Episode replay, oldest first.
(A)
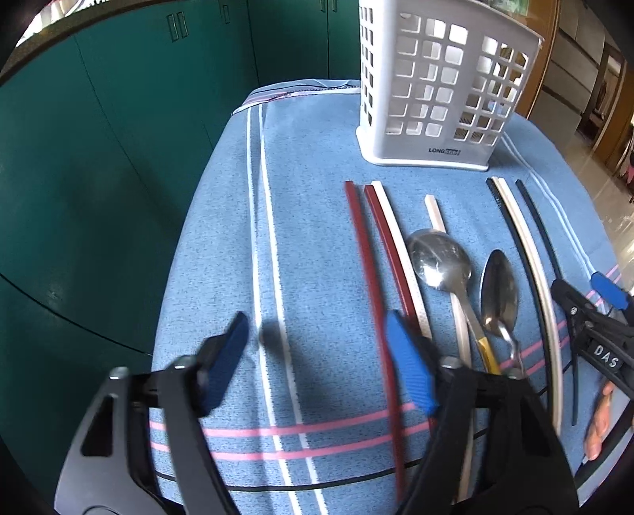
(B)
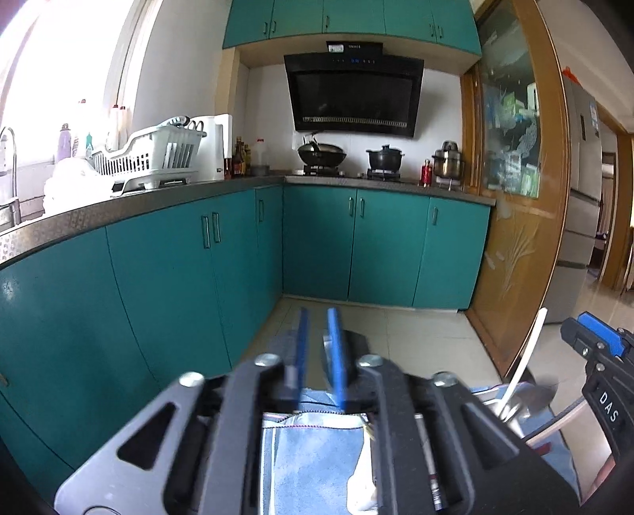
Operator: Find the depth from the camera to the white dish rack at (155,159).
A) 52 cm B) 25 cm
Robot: A)
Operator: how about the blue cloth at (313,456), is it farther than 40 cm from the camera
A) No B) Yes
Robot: A)
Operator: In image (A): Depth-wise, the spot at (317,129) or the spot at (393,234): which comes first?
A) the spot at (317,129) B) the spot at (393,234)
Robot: B)
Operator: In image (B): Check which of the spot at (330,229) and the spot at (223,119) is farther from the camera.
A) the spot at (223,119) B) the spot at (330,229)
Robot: B)
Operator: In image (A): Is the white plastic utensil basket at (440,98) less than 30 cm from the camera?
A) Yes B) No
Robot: A)
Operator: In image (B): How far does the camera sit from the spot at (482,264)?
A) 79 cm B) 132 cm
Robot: B)
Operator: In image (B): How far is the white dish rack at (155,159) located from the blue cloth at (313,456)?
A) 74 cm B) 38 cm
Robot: A)
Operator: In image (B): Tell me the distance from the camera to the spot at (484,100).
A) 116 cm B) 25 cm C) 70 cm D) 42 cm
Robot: A)
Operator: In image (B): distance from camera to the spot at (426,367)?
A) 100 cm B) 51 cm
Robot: A)
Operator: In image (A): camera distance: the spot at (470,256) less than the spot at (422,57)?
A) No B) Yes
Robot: A)
